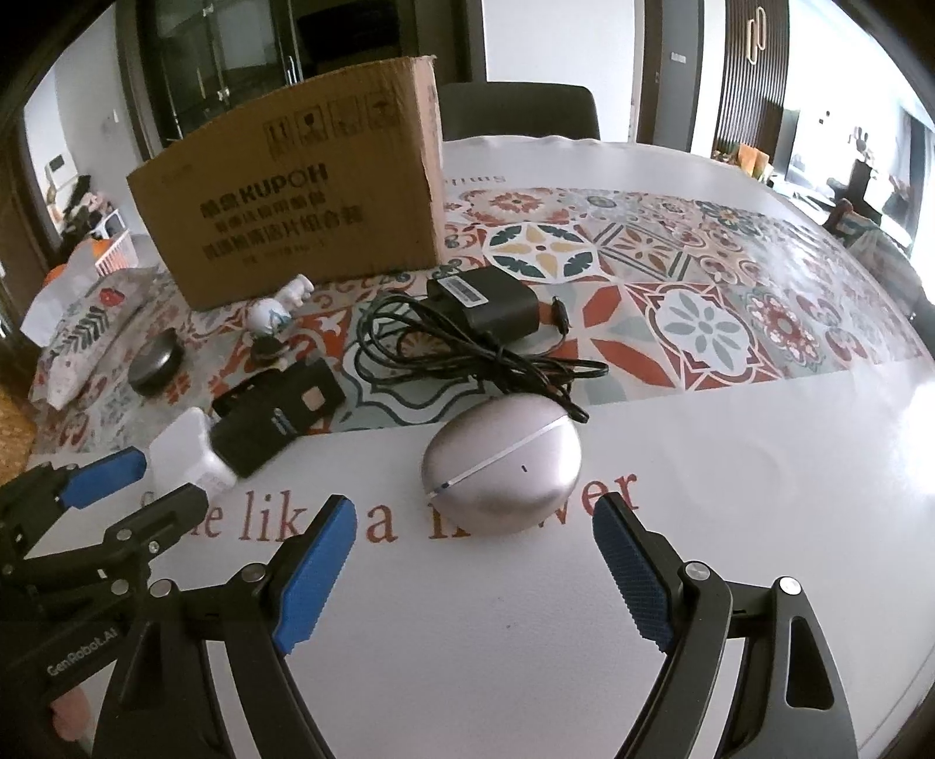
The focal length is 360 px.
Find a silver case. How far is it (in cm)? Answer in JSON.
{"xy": [502, 467], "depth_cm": 12.1}
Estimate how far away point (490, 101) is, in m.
0.59
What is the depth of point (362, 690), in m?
0.10
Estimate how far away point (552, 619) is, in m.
0.11
